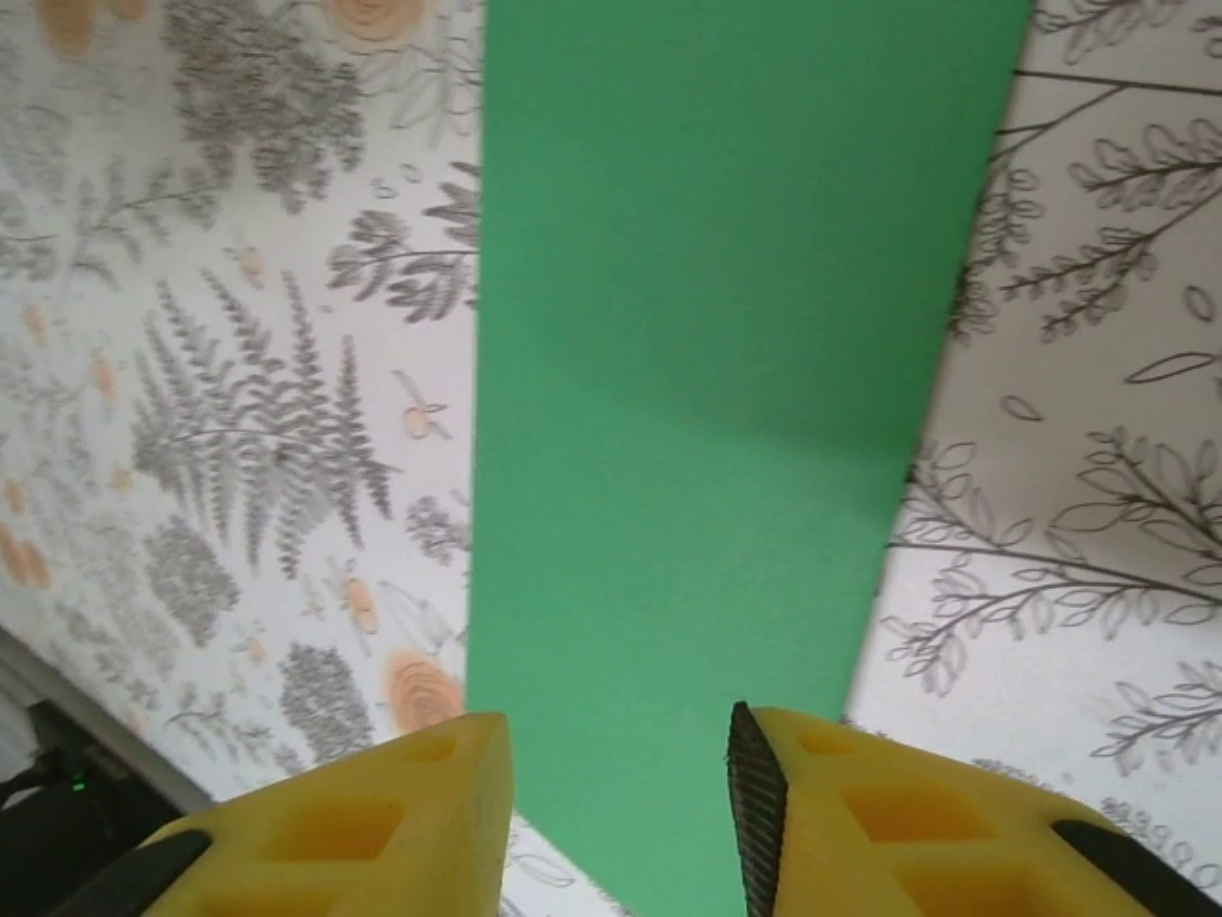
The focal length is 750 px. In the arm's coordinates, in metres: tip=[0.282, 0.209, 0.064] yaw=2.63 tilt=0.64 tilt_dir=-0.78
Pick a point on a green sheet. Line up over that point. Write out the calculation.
Green sheet: pixel (732, 190)
Spot straight below the gripper: (795, 585)
Error right in the picture ≈ -0.013 m
Error up in the picture ≈ 0.068 m
Picture right, in the arm's axes = (cos(yaw), sin(yaw)) = (cos(2.63), sin(2.63)) = (-0.872, 0.490)
Picture up, in the arm's axes = (-sin(yaw), cos(yaw)) = (-0.490, -0.872)
Move = error right · picture right + error up · picture up = -0.013 · (-0.872, 0.490) + 0.068 · (-0.490, -0.872) = (-0.022, -0.066) m
Goal = tip + move = (0.282, 0.209) + (-0.022, -0.066) = (0.260, 0.143) m
Length of the move = √((-0.022)² + (-0.066)²) = 0.070 m
Already lined up (within 0.02 m)? 0.070 ≥ 0.02, so no
